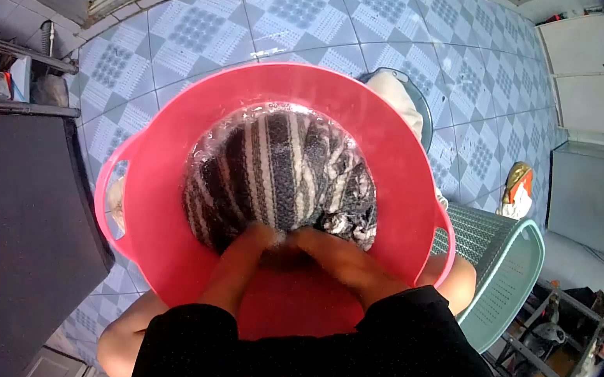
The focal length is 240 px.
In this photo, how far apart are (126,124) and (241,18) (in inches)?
17.83

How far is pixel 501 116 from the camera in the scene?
2.376 feet

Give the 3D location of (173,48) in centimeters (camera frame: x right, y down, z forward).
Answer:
(-35.5, -39.5, 51.6)

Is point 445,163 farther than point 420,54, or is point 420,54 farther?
point 445,163

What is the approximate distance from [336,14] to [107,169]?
0.693 m

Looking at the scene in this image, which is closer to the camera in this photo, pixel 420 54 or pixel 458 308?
pixel 458 308

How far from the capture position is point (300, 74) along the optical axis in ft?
1.745

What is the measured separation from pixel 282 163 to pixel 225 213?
14.7cm

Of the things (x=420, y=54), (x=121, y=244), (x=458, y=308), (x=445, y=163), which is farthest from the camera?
(x=445, y=163)

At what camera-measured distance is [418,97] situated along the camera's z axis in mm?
558

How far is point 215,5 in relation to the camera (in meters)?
0.509

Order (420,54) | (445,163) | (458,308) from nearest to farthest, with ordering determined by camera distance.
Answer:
1. (458,308)
2. (420,54)
3. (445,163)

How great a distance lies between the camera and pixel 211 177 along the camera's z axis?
0.421 m

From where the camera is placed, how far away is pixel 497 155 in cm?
75.8

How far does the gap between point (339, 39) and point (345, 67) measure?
0.091 metres

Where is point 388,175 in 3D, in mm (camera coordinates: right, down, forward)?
(176, -25, 468)

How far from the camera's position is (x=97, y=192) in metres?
0.202

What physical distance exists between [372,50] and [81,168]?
3.149 feet

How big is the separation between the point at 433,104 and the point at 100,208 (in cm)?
85.4

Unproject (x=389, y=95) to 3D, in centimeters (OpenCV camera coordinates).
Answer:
(19.0, -19.7, 46.4)

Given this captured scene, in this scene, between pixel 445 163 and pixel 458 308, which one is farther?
pixel 445 163

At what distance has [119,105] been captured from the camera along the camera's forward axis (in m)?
0.521

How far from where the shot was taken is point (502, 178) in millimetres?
780
